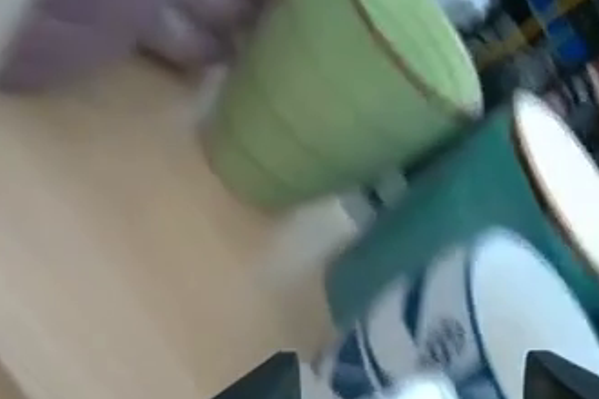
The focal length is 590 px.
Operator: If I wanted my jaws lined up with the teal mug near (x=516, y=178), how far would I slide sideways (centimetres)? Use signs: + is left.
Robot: -4
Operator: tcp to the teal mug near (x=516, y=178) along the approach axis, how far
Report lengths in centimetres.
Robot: 11
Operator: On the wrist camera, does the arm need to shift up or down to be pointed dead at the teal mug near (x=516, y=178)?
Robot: up
